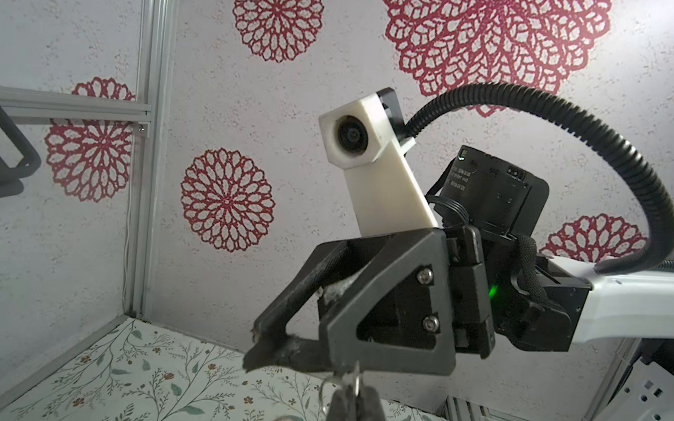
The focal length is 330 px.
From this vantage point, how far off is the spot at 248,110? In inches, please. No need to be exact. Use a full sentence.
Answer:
The z-distance from the camera to the spot at 248,110 is 26 inches.
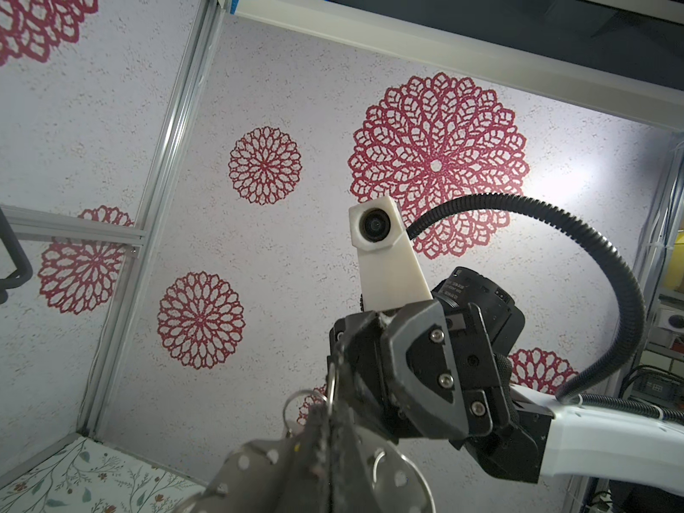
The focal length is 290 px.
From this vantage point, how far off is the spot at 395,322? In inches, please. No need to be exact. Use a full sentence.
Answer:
The z-distance from the camera to the spot at 395,322 is 6 inches.
